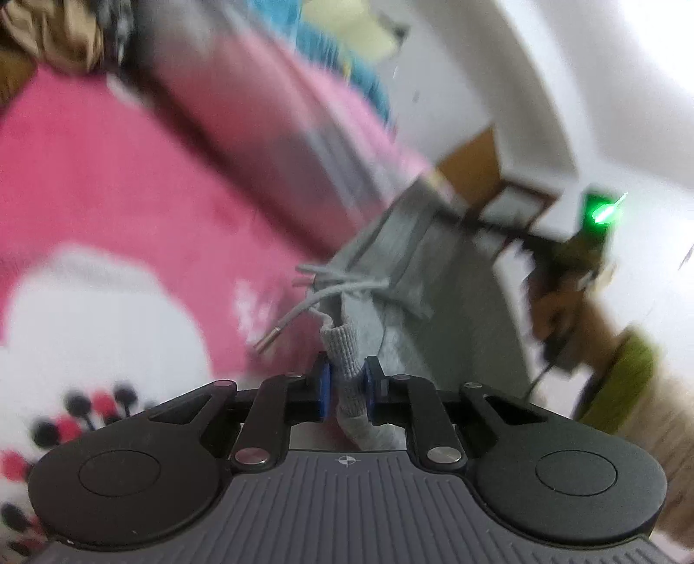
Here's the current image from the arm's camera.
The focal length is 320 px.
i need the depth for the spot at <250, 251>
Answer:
35.1 cm
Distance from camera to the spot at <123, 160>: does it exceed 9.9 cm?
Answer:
Yep
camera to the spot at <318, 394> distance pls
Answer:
9.5 cm
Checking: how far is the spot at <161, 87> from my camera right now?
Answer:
36.2 cm
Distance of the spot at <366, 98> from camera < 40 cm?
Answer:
Nope
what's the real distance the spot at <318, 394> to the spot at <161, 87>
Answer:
50.9 cm
